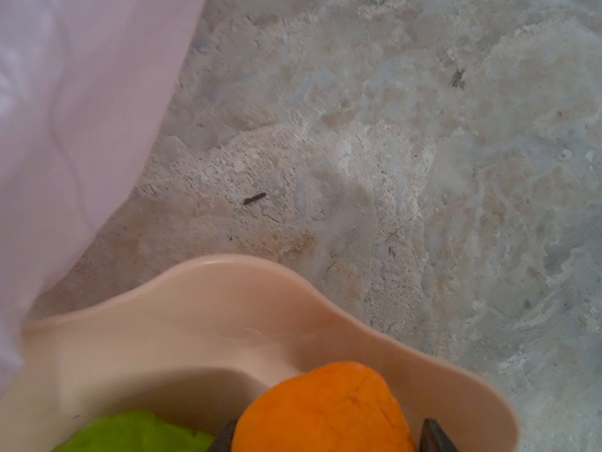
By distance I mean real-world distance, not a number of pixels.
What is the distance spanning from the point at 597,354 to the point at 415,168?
16.1cm

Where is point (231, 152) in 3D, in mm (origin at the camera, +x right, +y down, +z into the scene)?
(-32, -32, 160)

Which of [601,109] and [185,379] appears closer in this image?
[185,379]

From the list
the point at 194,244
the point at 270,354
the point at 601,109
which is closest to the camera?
the point at 270,354

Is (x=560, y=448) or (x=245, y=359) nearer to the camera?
(x=245, y=359)

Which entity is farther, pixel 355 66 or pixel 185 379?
pixel 355 66

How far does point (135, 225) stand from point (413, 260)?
13.6 centimetres

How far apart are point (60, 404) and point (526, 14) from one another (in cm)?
27.4

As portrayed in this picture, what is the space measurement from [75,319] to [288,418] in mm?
69

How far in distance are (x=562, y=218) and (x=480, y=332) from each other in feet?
0.263

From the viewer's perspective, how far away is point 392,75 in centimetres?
16.8

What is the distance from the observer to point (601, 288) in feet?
0.588

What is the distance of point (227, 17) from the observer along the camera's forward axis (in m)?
0.161

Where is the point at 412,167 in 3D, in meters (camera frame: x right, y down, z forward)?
(0.059, -0.028, 0.168)

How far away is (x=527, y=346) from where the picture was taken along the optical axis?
174mm

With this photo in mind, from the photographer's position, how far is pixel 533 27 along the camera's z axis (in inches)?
6.92

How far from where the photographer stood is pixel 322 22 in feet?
0.541

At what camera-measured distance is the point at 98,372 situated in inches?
4.66

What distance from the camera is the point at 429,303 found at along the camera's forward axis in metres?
0.169

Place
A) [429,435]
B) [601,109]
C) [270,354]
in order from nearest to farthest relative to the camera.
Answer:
[429,435] → [270,354] → [601,109]

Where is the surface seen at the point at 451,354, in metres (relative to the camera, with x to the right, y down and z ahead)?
(0.085, 0.068, 0.170)

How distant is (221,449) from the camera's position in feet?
0.254

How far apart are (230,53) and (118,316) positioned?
0.385 feet
